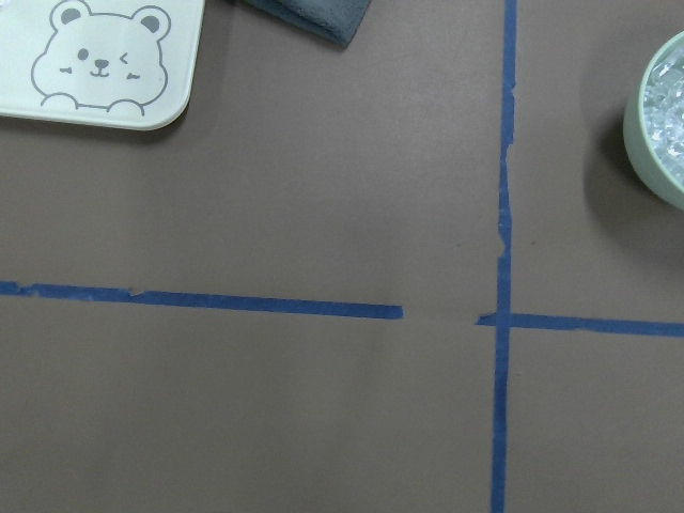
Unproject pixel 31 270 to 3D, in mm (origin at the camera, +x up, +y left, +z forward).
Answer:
(-11, 222, 351)

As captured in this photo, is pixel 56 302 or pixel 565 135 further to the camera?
pixel 565 135

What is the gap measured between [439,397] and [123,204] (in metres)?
0.265

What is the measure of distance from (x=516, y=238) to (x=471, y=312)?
0.211ft

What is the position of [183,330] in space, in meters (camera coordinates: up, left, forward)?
(-0.053, 0.113, 0.348)

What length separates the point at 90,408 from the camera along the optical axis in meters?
0.338

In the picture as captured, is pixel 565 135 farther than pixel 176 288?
Yes

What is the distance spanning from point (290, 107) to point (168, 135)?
93 mm

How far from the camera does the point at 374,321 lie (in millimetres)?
352

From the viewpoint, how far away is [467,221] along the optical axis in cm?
36.4

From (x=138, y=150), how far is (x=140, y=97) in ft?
0.133

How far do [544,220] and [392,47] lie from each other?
0.176 metres

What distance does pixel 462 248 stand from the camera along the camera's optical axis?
0.361 metres

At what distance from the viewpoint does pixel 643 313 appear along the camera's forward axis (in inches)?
14.02

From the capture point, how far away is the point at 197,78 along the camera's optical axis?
14.83 inches

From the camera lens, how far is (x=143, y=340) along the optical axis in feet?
1.135

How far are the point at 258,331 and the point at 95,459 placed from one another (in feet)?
0.450

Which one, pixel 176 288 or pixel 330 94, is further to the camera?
pixel 330 94

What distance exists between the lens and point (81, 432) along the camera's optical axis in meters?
0.336

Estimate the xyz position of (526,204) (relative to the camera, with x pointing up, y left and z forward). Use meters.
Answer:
(0.037, -0.136, 0.366)

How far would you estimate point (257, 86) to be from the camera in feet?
1.235
